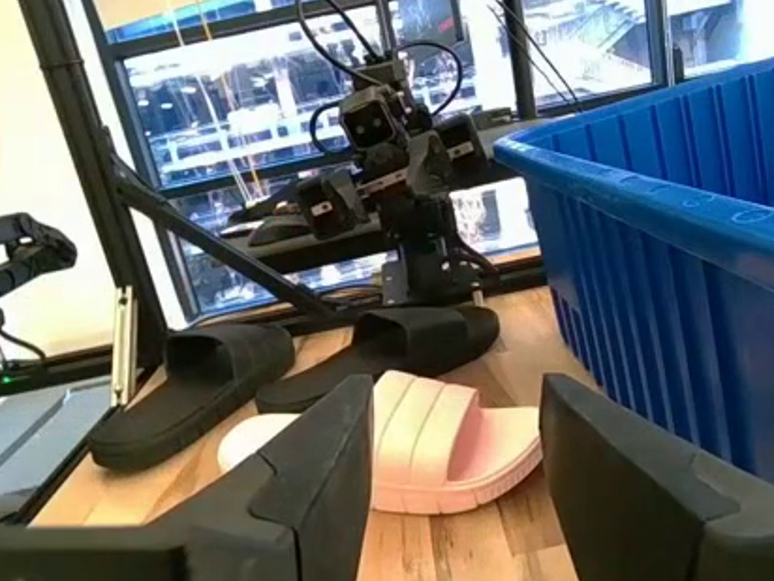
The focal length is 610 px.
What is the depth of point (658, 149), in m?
0.596
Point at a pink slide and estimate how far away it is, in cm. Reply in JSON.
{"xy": [455, 446], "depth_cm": 40.1}
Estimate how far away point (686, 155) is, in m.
0.598
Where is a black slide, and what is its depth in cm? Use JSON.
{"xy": [230, 358], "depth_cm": 64.5}
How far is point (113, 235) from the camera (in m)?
0.743
